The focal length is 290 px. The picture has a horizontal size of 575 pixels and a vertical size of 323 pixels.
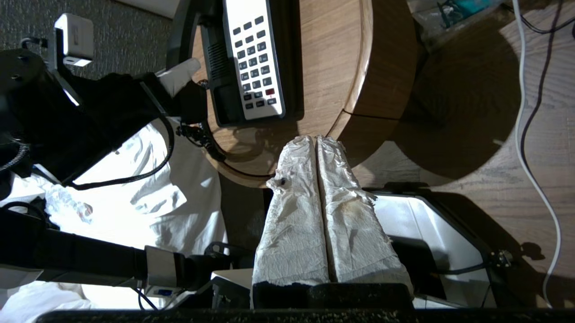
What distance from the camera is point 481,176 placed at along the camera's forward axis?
76.1cm

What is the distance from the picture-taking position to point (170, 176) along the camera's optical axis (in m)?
0.824

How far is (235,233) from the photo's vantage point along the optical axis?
1.019 m

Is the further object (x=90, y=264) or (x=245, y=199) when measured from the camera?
(x=245, y=199)

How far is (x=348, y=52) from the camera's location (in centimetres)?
34.2

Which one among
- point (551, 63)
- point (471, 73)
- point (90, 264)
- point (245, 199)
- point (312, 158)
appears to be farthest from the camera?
point (245, 199)

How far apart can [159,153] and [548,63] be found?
98.2 centimetres

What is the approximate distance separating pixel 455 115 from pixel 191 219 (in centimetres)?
82.9

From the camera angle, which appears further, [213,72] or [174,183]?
[174,183]

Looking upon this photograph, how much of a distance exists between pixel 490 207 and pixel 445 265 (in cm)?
27.3

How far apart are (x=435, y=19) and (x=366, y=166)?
1.562 ft

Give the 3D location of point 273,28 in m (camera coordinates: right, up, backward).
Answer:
(-0.020, 0.161, -0.352)

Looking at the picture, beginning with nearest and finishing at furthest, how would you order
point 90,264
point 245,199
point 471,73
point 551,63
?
point 90,264 → point 551,63 → point 471,73 → point 245,199

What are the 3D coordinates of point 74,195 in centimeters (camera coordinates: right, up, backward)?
(-74.7, -12.3, -98.4)

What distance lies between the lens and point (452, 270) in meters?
0.587

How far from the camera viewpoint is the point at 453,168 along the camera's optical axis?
803 millimetres

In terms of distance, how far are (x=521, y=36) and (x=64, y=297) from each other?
1731mm

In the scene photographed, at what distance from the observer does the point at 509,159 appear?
28.23 inches

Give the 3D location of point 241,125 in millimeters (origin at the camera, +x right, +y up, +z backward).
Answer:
(-75, 54, -444)

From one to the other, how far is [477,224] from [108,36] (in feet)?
3.514

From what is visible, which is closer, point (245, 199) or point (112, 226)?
point (112, 226)

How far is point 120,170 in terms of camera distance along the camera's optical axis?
2.518 ft

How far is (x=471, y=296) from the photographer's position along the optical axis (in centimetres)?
56.7
